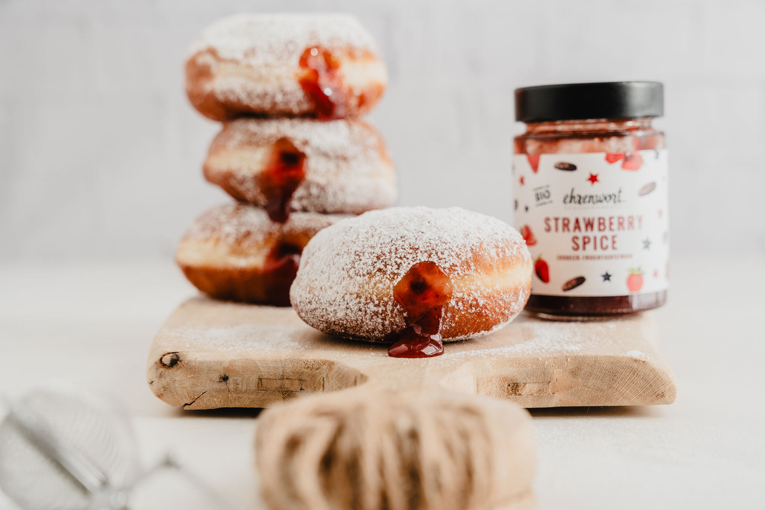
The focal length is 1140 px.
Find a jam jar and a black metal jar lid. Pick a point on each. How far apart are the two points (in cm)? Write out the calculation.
Jam jar: at (593, 196), depth ≈ 50.0 cm
Black metal jar lid: at (589, 100), depth ≈ 49.5 cm
Gap in the image plane ≈ 4.2 cm
Depth gap = 50.0 - 49.5 = 0.5 cm
Distance = √(gap in the image plane² + depth gap²) = √(4.2² + 0.5²) = 4.2 cm
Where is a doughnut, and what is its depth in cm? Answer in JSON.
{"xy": [414, 278], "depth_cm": 44.8}
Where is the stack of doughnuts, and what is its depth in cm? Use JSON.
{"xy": [281, 147], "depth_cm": 56.1}
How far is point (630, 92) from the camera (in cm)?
49.6
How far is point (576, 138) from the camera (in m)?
0.501
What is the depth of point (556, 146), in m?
0.505
